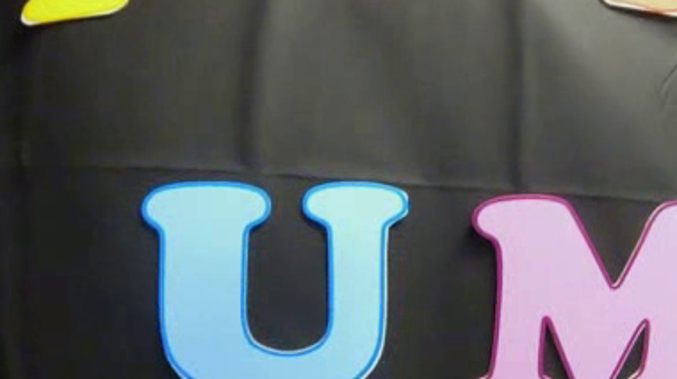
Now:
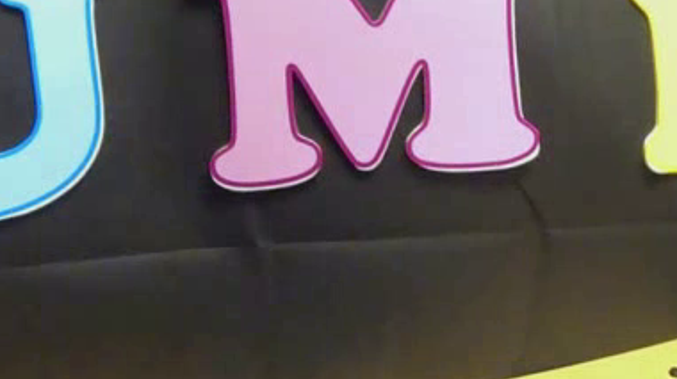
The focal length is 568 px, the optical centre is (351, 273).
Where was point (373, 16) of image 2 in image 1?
[613, 279]
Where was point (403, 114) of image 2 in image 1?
[625, 364]
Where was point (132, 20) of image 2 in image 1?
[414, 250]
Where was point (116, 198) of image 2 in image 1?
out of view
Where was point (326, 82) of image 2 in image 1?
[571, 333]
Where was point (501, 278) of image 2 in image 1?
out of view
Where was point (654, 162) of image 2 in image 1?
out of view
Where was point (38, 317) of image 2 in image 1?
out of view
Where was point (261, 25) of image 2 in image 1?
[526, 280]
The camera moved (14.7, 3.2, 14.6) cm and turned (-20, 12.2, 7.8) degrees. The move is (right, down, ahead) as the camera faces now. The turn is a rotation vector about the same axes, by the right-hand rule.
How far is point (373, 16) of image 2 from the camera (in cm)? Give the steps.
Same point in image 1: (613, 279)
Lens distortion: too large to triangulate
Depth by eye ≈ 53.7 cm
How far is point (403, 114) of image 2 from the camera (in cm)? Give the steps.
Same point in image 1: (625, 364)
Lens distortion: too large to triangulate
Depth by eye ≈ 57.7 cm
